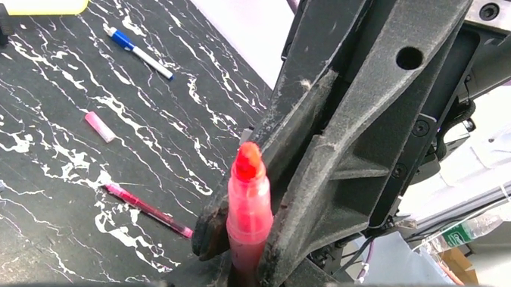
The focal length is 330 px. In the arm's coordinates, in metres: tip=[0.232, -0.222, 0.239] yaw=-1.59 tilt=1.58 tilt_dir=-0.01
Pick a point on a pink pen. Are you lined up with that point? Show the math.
Pink pen: pixel (117, 191)
Where the gripper would land if lowered straight down: (252, 223)
Offset right in the picture: about -0.016 m
Offset up in the picture: about 0.146 m
Picture right, in the arm's axes = (cos(yaw), sin(yaw)) = (cos(-1.59), sin(-1.59)) = (-0.019, -1.000)
Picture up, in the arm's axes = (-sin(yaw), cos(yaw)) = (1.000, -0.019)
Move = offset right * picture right + offset up * picture up = -0.016 * (-0.019, -1.000) + 0.146 * (1.000, -0.019) = (0.146, 0.013) m
Target = tip + move = (0.232, -0.222) + (0.146, 0.013) = (0.378, -0.209) m
Distance to move = sqrt(0.146^2 + 0.013^2) = 0.147 m
Lined up (within 0.02 m)? 0.147 >= 0.02, so no
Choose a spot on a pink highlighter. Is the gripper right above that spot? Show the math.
Pink highlighter: pixel (248, 223)
Where the gripper would land if lowered straight down: (252, 223)
Offset right in the picture: about -0.039 m
Offset up in the picture: about -0.042 m
Picture right, in the arm's axes = (cos(yaw), sin(yaw)) = (cos(-1.59), sin(-1.59)) = (-0.019, -1.000)
Picture up, in the arm's axes = (-sin(yaw), cos(yaw)) = (1.000, -0.019)
Move = offset right * picture right + offset up * picture up = -0.039 * (-0.019, -1.000) + (-0.042) * (1.000, -0.019) = (-0.041, 0.040) m
Target = tip + move = (0.232, -0.222) + (-0.041, 0.040) = (0.191, -0.182) m
Distance to move = sqrt((-0.041)^2 + 0.040^2) = 0.057 m
Lined up (within 0.02 m)? 0.057 >= 0.02, so no
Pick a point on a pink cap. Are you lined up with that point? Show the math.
Pink cap: pixel (92, 119)
Where the gripper would land if lowered straight down: (252, 223)
Offset right in the picture: about -0.071 m
Offset up in the picture: about 0.227 m
Picture right, in the arm's axes = (cos(yaw), sin(yaw)) = (cos(-1.59), sin(-1.59)) = (-0.019, -1.000)
Picture up, in the arm's axes = (-sin(yaw), cos(yaw)) = (1.000, -0.019)
Move = offset right * picture right + offset up * picture up = -0.071 * (-0.019, -1.000) + 0.227 * (1.000, -0.019) = (0.228, 0.067) m
Target = tip + move = (0.232, -0.222) + (0.228, 0.067) = (0.460, -0.155) m
Distance to move = sqrt(0.228^2 + 0.067^2) = 0.238 m
Lined up (within 0.02 m)? 0.238 >= 0.02, so no
